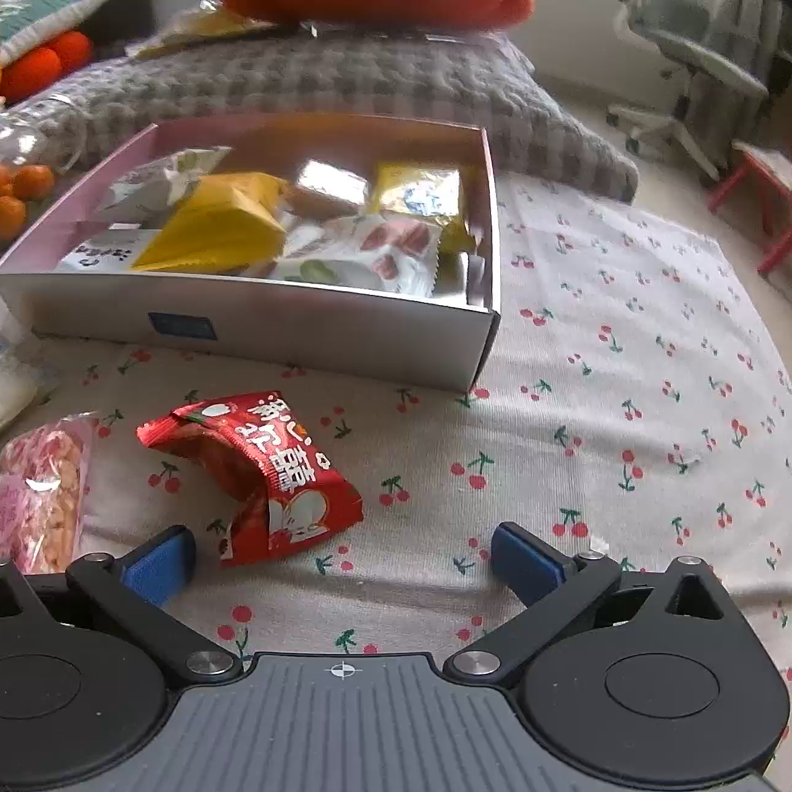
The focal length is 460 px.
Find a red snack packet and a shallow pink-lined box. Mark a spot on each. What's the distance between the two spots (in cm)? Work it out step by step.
Red snack packet: at (259, 455), depth ≈ 12.7 cm
Shallow pink-lined box: at (435, 342), depth ≈ 16.2 cm
Offset in the image plane ≈ 6.9 cm
Depth offset = 16.2 − 12.7 = 3.5 cm
Straight-line distance = √(offset in the image plane² + depth offset²) = √(6.9² + 3.5²) = 7.7 cm
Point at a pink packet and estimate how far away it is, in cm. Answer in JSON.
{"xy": [33, 515], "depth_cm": 12.5}
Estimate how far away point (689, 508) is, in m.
0.148
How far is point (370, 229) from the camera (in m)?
0.189
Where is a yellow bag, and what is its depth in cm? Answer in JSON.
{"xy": [226, 226], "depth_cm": 17.8}
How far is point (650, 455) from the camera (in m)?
0.163
